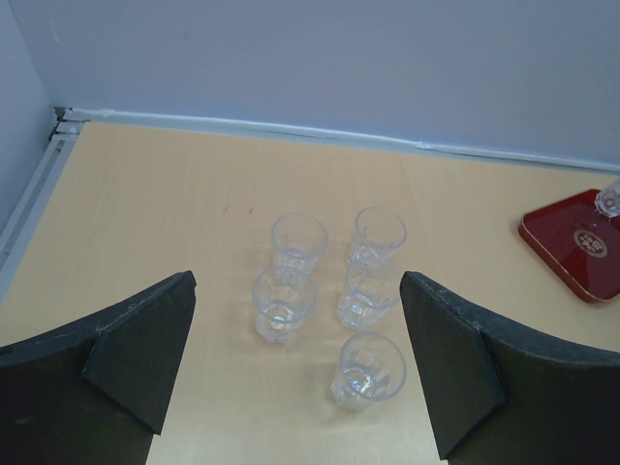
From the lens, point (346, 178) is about 589 millimeters away.
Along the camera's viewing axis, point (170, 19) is 494 millimeters out.
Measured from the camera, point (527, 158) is 728 millimeters away.
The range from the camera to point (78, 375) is 77 millimeters.
